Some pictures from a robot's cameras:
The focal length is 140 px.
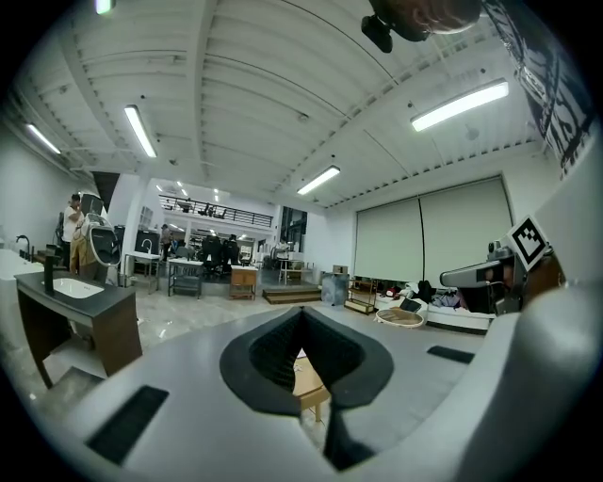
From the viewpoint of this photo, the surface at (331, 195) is 388 centimeters away.
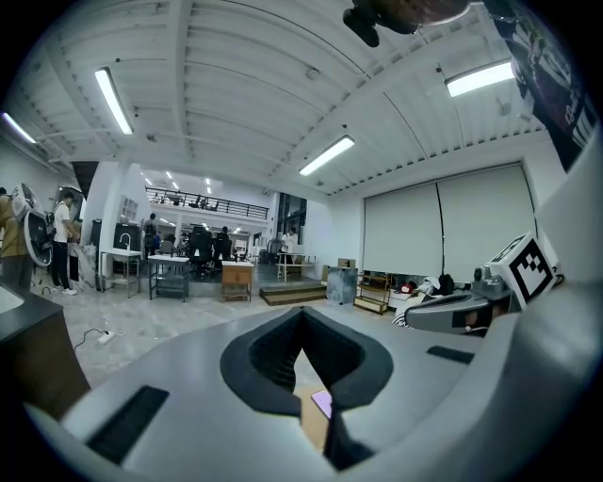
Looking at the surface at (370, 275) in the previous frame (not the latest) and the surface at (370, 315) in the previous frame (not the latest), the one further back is the surface at (370, 275) in the previous frame (not the latest).
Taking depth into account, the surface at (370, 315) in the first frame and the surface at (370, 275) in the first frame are 108 centimeters apart.
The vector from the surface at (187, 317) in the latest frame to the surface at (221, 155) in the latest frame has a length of 304 centimeters.
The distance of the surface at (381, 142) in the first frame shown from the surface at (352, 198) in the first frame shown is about 215 centimeters.
